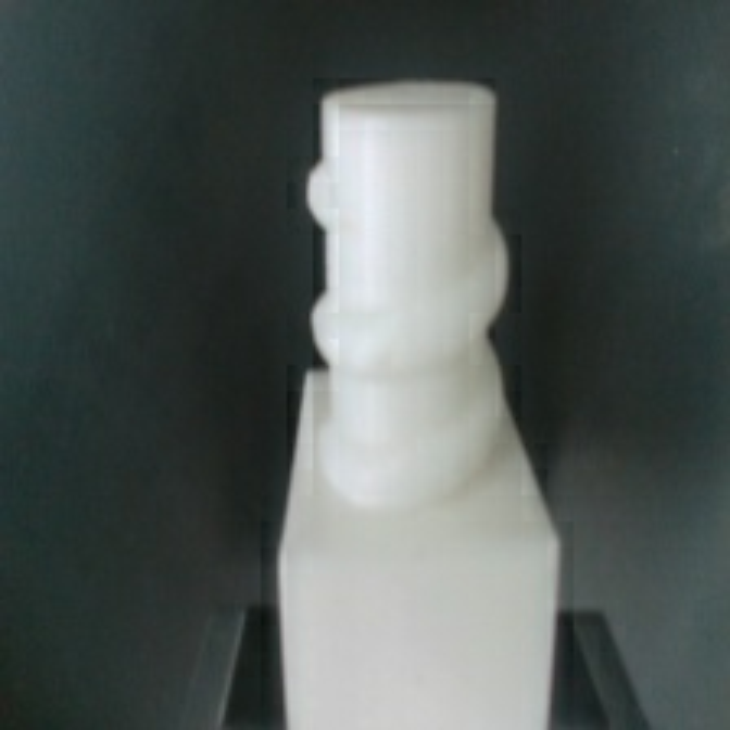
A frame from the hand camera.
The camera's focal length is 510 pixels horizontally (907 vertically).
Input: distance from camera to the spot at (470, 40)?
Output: About 7.3 cm.
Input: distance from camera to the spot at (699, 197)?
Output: About 7.8 cm.
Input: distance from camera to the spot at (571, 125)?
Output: About 7.6 cm.
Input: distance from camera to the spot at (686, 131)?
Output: About 7.6 cm.
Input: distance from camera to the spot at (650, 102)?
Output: About 7.5 cm.
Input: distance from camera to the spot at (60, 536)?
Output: About 8.9 cm.
